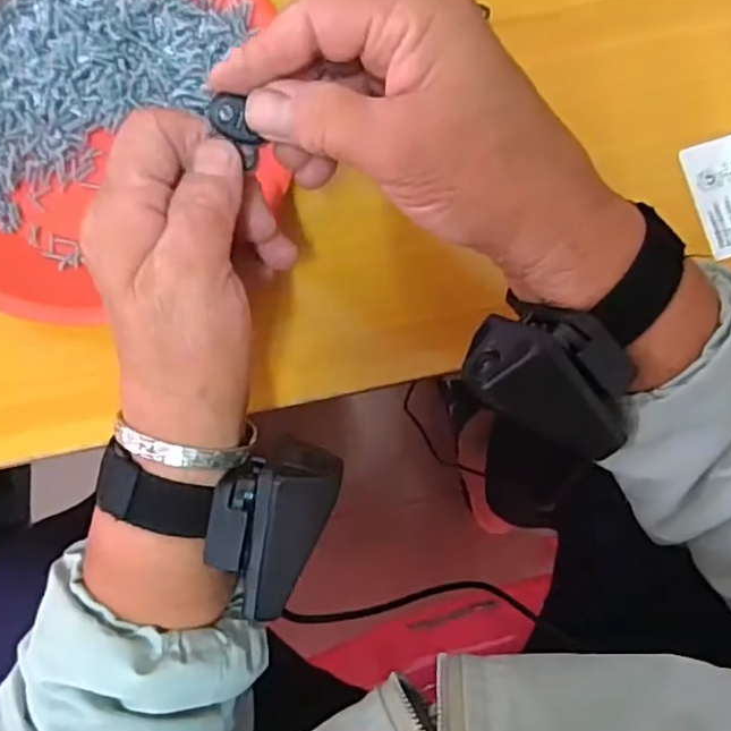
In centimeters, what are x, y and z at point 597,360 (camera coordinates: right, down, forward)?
(8.2, -0.1, 24.5)

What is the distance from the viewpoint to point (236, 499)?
25.0 cm

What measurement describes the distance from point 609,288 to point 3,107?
0.29 meters

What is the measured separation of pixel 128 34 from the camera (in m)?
0.35

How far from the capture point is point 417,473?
2.686 ft

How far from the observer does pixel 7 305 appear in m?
0.32

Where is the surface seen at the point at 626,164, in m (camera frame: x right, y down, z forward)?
(0.147, -0.112, 0.401)

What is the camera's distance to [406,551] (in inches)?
32.41

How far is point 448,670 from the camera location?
0.25m

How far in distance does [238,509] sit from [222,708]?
0.10 meters

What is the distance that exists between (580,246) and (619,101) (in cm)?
20.5

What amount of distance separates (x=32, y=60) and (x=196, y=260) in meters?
0.19

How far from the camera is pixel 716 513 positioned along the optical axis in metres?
0.27

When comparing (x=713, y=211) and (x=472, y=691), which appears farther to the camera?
(x=713, y=211)

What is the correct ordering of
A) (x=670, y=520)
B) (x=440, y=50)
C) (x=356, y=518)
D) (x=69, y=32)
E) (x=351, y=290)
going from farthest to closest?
(x=356, y=518) > (x=351, y=290) > (x=69, y=32) > (x=670, y=520) > (x=440, y=50)

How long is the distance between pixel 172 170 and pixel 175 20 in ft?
0.45

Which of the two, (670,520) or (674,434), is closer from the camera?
(674,434)

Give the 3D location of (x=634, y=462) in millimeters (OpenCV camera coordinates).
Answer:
(106, 39, 272)

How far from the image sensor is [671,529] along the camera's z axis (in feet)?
0.95

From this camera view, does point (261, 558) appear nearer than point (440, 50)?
No

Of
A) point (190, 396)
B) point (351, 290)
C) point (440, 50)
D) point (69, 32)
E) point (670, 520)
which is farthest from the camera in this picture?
point (351, 290)

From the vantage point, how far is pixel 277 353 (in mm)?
341

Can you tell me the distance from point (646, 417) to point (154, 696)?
21.1 cm
